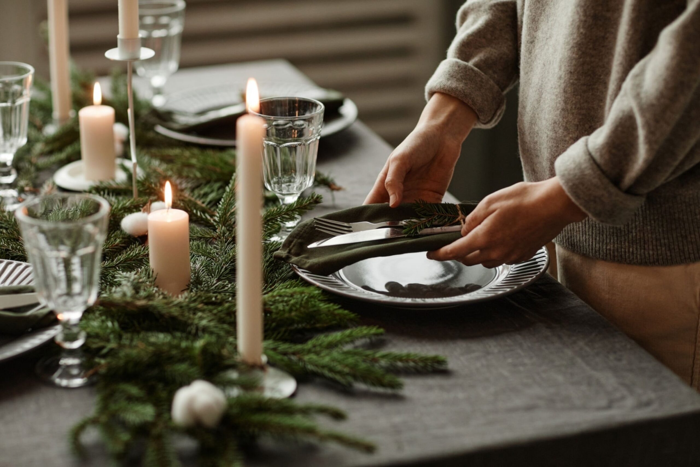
The white pillar candle near (248, 232): how wide? (in inches)
Answer:
0.9 in
How long is the white plate with striped edge near (426, 280) from one end to the other? (in inches)
Answer:
10.5 in
Figure out the length of the clear drinking glass near (65, 271). (in inches)
Answer:
6.8 in
Tell me how long the white pillar candle near (248, 232) is, end to end. (in inches)
Answer:
9.5 in
I want to know how far the dark green napkin near (362, 249) is from the white plate with striped edge near (426, 280). (in inches)
Answer:
3.3 in
The metal candlestick holder near (131, 57) — real length? (in inches)
Answer:
7.1 in
